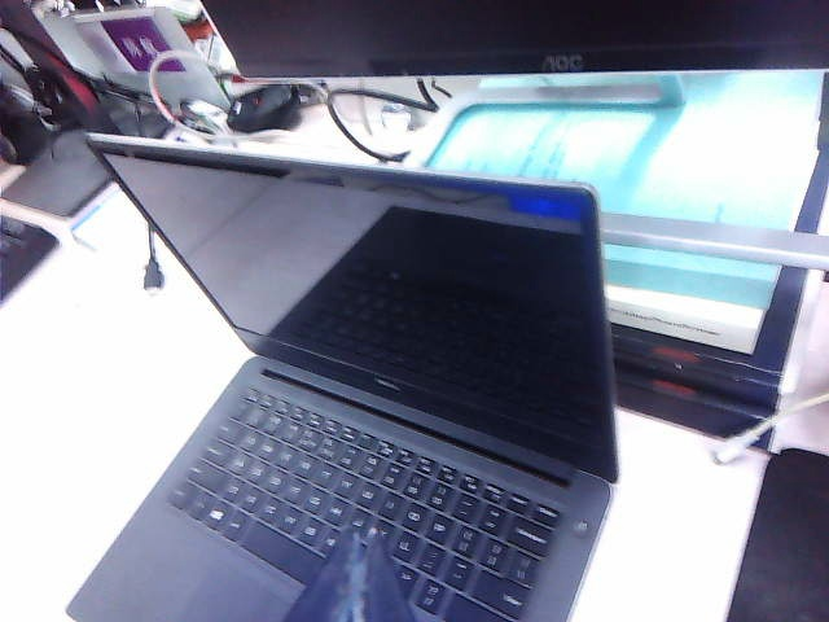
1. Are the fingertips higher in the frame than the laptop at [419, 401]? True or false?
false
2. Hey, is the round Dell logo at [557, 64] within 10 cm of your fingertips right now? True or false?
false
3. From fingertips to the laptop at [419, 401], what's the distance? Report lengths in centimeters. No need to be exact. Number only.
32
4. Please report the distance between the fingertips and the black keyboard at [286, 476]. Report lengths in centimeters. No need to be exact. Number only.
35
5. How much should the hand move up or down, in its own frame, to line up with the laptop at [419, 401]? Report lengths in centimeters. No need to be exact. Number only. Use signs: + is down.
19
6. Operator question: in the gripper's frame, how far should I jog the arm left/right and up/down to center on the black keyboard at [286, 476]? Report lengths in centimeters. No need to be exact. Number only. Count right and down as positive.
-9, 25
